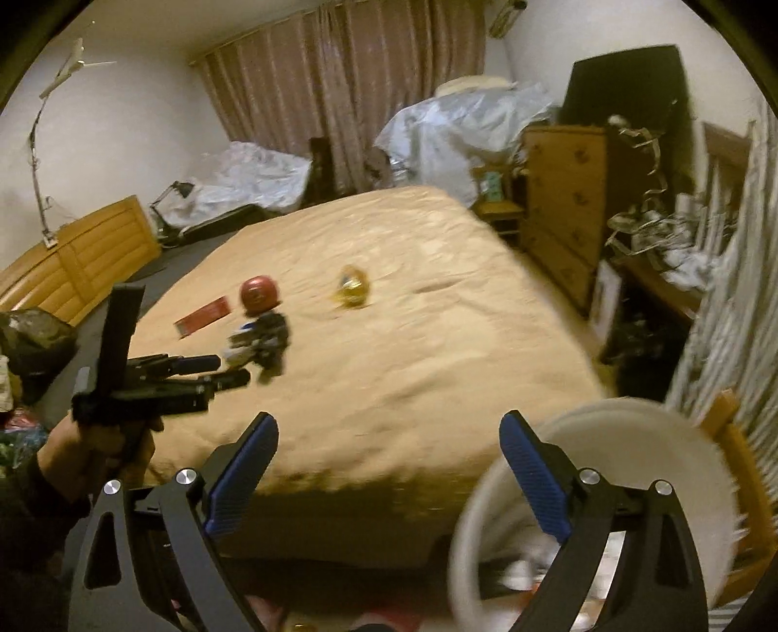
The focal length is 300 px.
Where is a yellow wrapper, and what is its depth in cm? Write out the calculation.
Pixel: (353, 287)
Opposite edges: (338, 283), (369, 292)
Size in pixels = √((369 − 338)² + (292 − 283)²) = 32 px
Real size ≈ 5.3 cm
Depth = focal length × real size ÷ size in pixels = 300 × 5.3 ÷ 32 = 49.7 cm
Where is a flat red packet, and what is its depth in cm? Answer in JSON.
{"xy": [202, 316], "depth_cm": 53.5}
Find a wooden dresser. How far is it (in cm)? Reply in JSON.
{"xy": [564, 204], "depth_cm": 113.3}
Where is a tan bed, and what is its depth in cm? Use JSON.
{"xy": [414, 341], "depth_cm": 37.8}
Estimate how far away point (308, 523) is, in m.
0.267
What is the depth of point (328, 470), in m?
0.261
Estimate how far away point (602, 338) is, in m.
0.963
